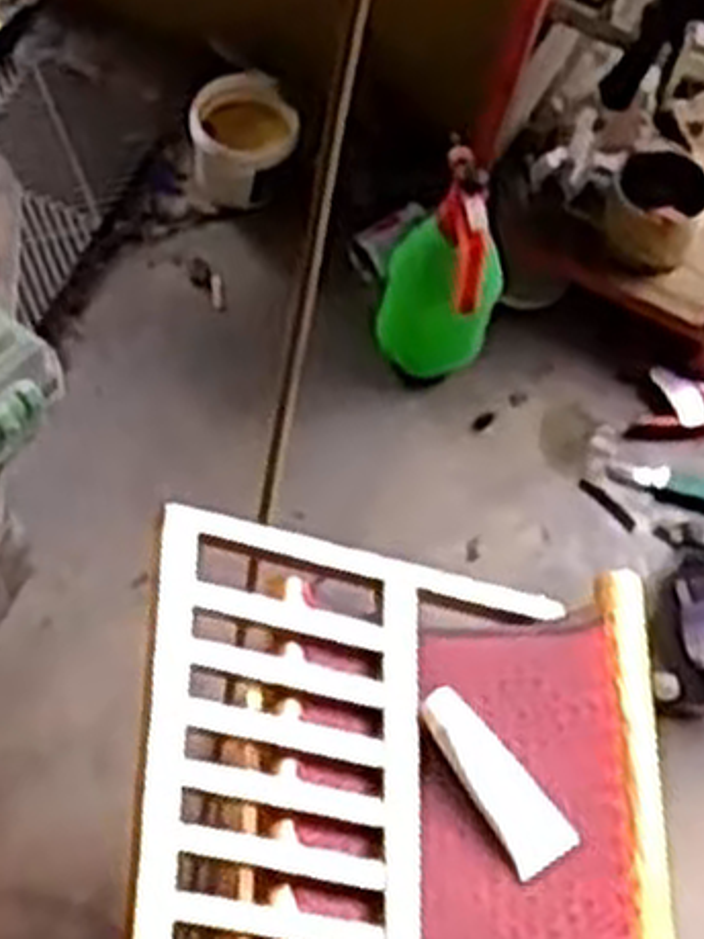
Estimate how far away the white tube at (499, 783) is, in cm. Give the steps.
Edge pixels: (442, 685), (553, 865)
Physical span ≈ 16.6 cm
Apparent span = √((553 - 442)² + (865 - 685)²) = 211 px
Focal length ≈ 1650 px
Depth = focal length × physical span / apparent span = 1650 × 16.6 / 211 = 129.8 cm
